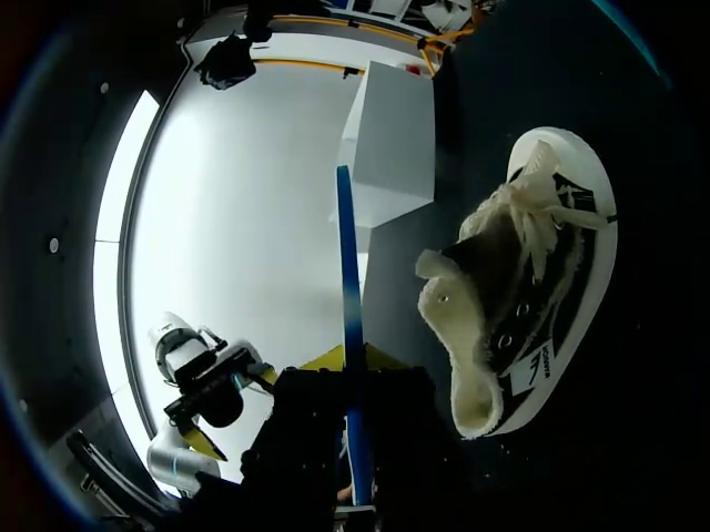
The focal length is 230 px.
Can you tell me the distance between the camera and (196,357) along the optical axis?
0.21 meters

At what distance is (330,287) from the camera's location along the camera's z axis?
62.39 inches

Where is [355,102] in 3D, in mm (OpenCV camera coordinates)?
(-3, -414, 500)

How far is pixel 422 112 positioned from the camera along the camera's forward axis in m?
0.36

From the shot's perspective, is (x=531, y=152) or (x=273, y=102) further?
(x=273, y=102)

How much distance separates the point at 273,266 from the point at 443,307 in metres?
1.48

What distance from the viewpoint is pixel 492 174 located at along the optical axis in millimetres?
228

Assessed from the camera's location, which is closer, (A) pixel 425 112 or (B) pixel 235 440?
(A) pixel 425 112

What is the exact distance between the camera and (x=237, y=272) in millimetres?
1456

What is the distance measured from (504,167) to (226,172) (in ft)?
5.66

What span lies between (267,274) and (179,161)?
121.8 centimetres

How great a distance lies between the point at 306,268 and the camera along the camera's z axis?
5.077 feet

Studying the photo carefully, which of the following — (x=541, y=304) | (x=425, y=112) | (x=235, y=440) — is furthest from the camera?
(x=235, y=440)

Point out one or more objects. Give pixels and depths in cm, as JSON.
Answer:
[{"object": "black-and-cream canvas shoe", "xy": [533, 288], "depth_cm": 9.7}]

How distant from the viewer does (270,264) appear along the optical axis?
1499 millimetres

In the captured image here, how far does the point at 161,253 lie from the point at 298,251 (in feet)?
3.71

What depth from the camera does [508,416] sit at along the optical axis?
0.12m

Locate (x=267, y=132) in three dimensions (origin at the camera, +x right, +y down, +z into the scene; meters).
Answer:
(-0.658, -0.971, 1.452)
